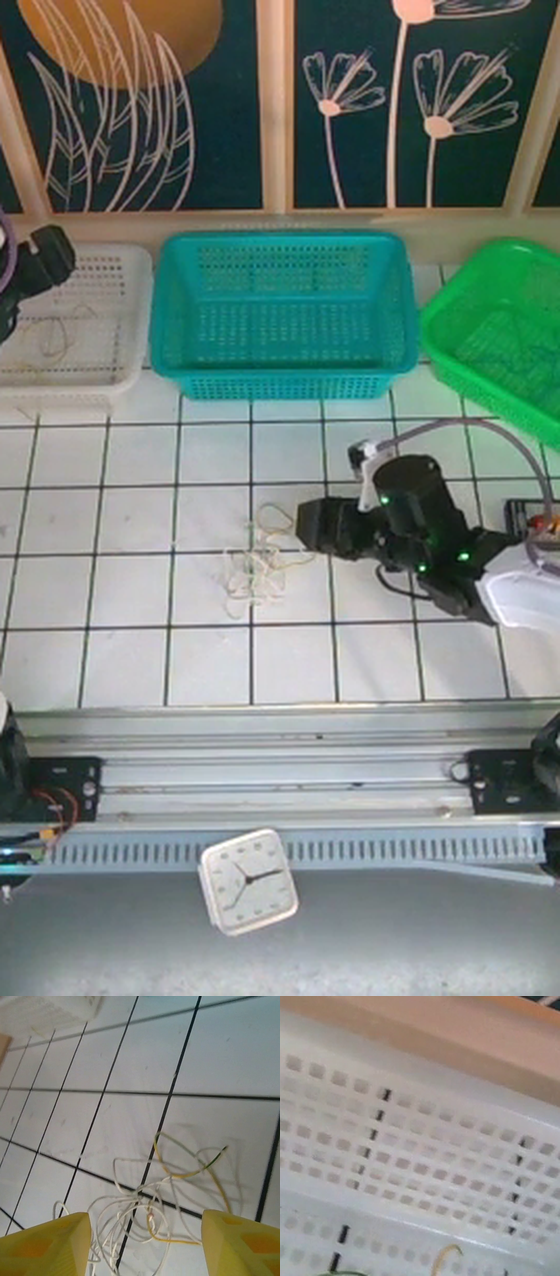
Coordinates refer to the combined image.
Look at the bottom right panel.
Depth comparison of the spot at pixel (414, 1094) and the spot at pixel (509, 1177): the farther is the spot at pixel (509, 1177).
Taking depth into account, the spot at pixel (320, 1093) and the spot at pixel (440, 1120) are 58 mm apart.
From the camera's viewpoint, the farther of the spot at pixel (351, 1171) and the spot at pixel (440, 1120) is the spot at pixel (351, 1171).
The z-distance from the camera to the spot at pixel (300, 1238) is 277 mm.
